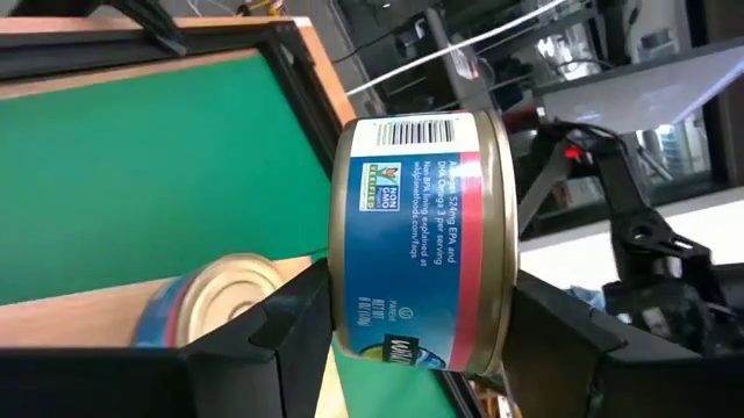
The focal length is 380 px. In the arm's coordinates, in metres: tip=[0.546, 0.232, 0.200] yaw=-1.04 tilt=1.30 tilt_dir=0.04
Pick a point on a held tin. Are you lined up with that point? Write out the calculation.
Held tin: at (421, 238)
Spot straight below the gripper: (60, 373)
Offset right in the image ≈ -0.022 m (measured in the arm's xy plane; from this camera angle, the point appears right of the landing spot)
Offset up in the image ≈ -0.003 m
Image right, in the arm's axes = (cos(yaw), sin(yaw)) = (cos(-1.04), sin(-1.04)) = (0.506, -0.862)
Image up, in the arm's axes = (-sin(yaw), cos(yaw)) = (0.862, 0.506)
Move = offset right * image right + offset up * image up = -0.022 * (0.506, -0.862) + (-0.003) * (0.862, 0.506) = (-0.014, 0.017) m
Target = tip + move = (0.546, 0.232) + (-0.014, 0.017) = (0.532, 0.249) m
Distance to move = sqrt((-0.014)^2 + 0.017^2) = 0.022 m
Lined up (within 0.02 m)? 0.022 >= 0.02, so no
